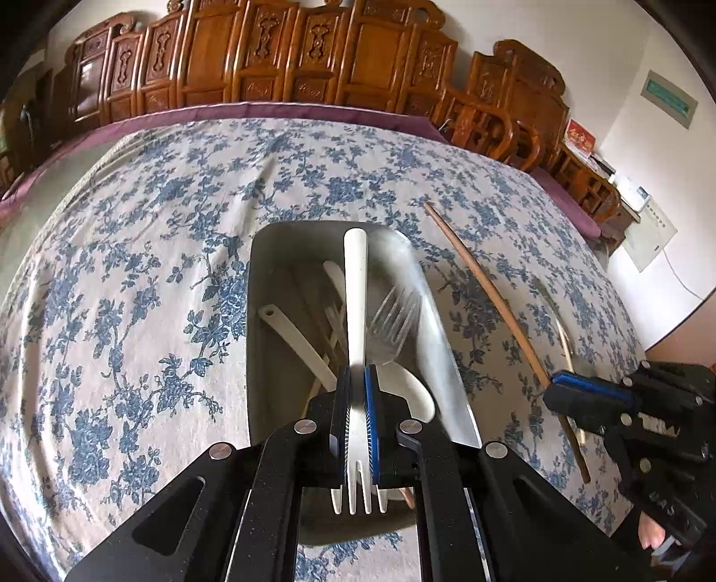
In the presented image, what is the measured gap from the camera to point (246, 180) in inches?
11.95

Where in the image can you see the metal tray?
(256,286)

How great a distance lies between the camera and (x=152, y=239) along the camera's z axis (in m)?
0.223

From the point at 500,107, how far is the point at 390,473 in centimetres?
151.9

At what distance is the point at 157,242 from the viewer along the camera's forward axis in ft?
0.727

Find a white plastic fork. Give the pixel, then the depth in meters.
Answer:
(355, 286), 0.113 meters

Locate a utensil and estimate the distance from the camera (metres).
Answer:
[564,336], 0.267 metres

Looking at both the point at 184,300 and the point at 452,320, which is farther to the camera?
the point at 452,320

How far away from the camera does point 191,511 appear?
1.72 inches

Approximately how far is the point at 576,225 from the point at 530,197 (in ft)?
1.956

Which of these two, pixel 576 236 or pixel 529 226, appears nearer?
pixel 529 226

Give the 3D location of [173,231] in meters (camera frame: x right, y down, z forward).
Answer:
(-0.194, -0.077, 0.235)

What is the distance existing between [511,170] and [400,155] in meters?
0.381

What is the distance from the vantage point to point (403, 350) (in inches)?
8.46

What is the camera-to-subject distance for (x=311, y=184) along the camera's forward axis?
32.3 cm

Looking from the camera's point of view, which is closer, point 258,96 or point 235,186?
point 235,186

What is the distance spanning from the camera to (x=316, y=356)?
0.171 metres

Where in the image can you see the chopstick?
(486, 285)

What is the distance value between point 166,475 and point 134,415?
0.050 m

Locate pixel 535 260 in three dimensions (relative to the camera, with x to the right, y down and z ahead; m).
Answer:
(0.267, -0.067, 0.348)

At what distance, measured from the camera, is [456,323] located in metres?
0.245
